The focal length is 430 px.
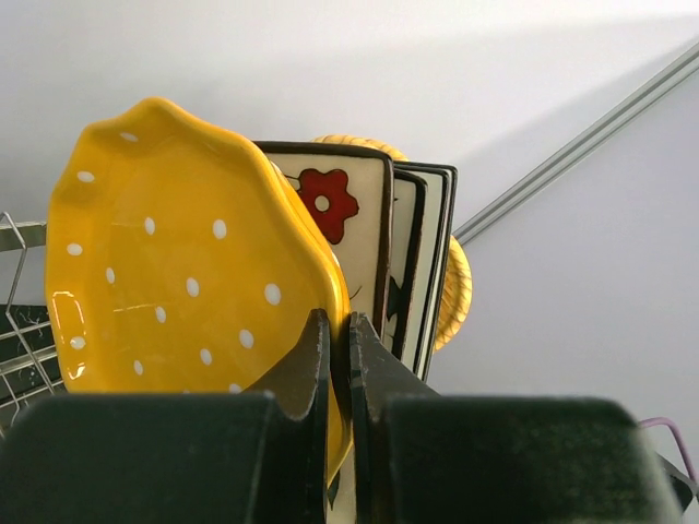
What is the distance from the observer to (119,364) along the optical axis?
208mm

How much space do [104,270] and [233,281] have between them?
0.272 feet

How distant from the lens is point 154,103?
0.169m

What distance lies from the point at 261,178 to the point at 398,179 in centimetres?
10.9

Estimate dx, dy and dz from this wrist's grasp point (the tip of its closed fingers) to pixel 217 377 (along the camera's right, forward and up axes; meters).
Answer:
(-0.055, 0.033, -0.028)

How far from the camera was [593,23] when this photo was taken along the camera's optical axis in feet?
1.813

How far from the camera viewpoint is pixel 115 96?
390 millimetres

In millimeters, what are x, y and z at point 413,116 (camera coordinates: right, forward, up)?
(84, 571, 201)

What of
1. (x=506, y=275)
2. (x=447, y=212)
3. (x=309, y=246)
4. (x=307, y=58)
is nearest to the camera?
(x=309, y=246)

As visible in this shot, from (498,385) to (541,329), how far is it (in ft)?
0.464

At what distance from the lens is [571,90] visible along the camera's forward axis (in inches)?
25.69

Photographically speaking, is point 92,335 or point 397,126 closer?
point 92,335

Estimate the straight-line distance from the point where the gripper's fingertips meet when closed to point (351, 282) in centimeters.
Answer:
6.9

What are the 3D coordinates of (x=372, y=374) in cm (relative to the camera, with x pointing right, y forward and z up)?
(0.4, 8.7, -2.2)

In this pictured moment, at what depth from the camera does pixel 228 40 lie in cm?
38.9

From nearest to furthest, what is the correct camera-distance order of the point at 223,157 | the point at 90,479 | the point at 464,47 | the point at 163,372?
the point at 90,479
the point at 223,157
the point at 163,372
the point at 464,47

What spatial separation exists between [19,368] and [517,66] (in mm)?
748

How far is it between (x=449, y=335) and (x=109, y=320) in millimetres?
228

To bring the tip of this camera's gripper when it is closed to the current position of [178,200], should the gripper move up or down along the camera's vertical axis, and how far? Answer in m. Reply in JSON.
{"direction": "up", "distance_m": 0.048}

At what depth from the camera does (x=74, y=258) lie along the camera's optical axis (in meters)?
0.208

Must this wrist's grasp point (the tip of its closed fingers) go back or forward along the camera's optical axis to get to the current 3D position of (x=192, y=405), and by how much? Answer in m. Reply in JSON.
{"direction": "back", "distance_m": 0.116}

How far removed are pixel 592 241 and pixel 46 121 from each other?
813mm

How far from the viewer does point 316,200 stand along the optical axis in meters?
0.222

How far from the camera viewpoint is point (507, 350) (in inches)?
32.99

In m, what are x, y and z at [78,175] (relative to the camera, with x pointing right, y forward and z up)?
(-0.127, 0.196, 0.042)

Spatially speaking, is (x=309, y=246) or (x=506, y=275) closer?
(x=309, y=246)
